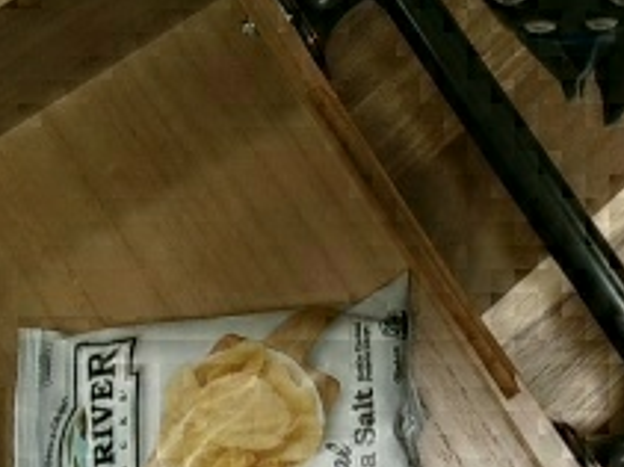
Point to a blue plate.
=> Not in this picture
distance camera the spot at pixel <297, 143>
=> 43.7 centimetres
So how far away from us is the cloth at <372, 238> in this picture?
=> Cloth not found
Point to a dark bar handle, then give the depth in centimetres.
=> <551, 211>, 35.8 centimetres
